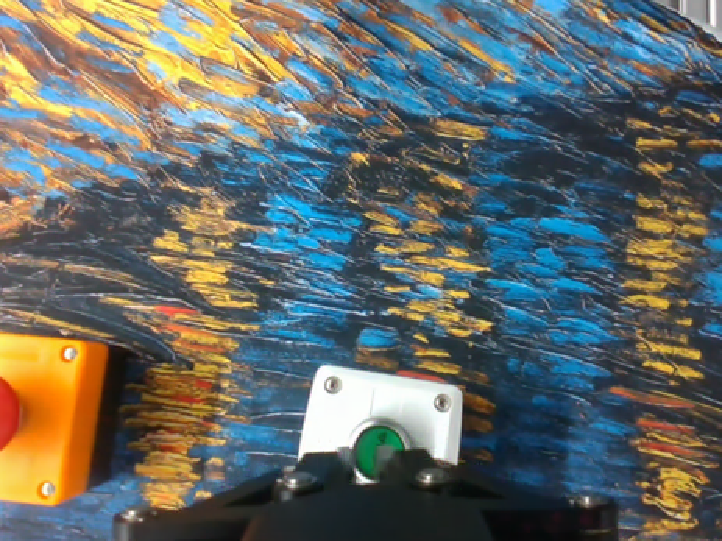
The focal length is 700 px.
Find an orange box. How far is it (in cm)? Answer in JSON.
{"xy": [33, 473], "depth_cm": 31.8}
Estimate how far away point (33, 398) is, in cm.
32.6
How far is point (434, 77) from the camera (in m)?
0.428
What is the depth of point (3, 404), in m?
0.309
